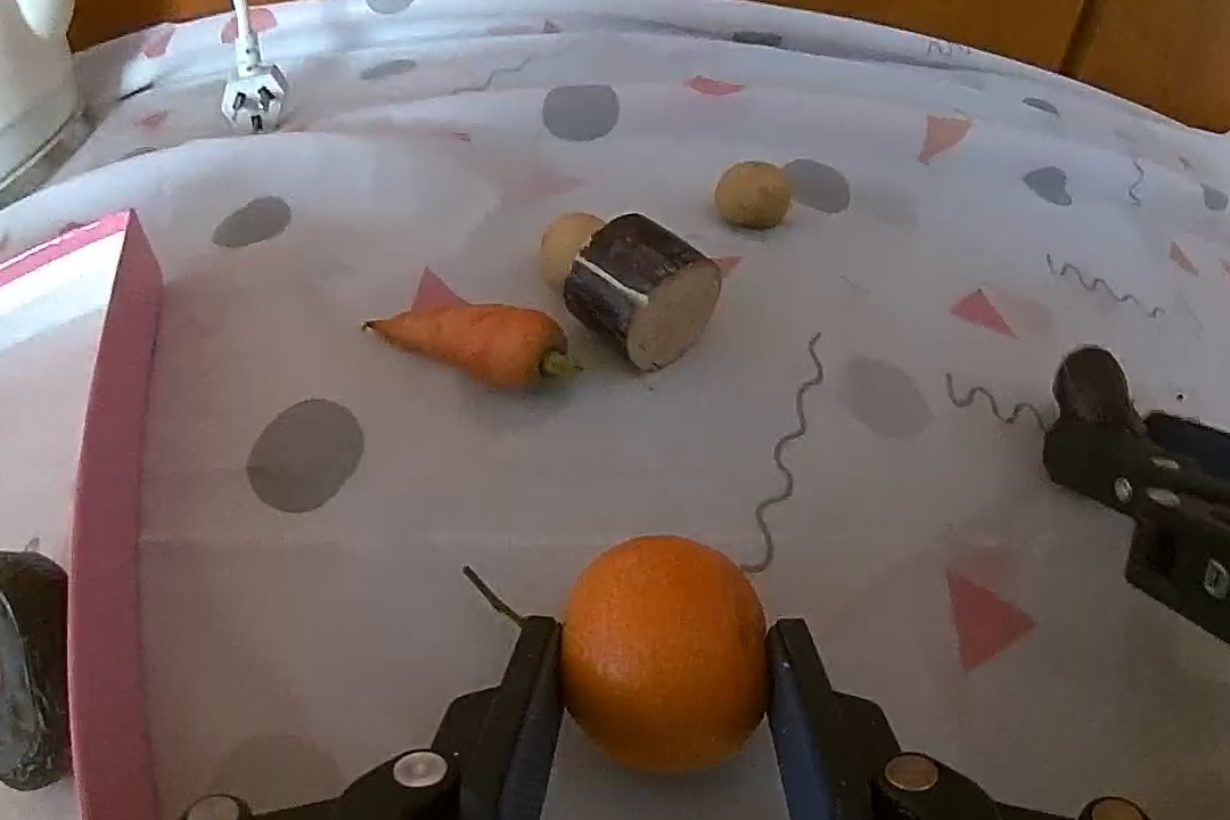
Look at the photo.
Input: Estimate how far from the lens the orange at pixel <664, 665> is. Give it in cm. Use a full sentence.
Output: The orange at pixel <664, 665> is at a depth of 10.3 cm.
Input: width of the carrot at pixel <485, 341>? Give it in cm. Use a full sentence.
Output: The estimated width of the carrot at pixel <485, 341> is 1.9 cm.
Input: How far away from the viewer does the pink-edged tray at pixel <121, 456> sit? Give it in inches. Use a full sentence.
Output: Measured from the camera, the pink-edged tray at pixel <121, 456> is 4.9 in away.
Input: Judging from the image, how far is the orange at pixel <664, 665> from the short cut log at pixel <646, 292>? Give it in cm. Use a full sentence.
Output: The distance separating the orange at pixel <664, 665> and the short cut log at pixel <646, 292> is roughly 9.3 cm.
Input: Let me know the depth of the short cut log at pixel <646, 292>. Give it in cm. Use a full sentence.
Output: The estimated depth of the short cut log at pixel <646, 292> from the camera is 16.4 cm.
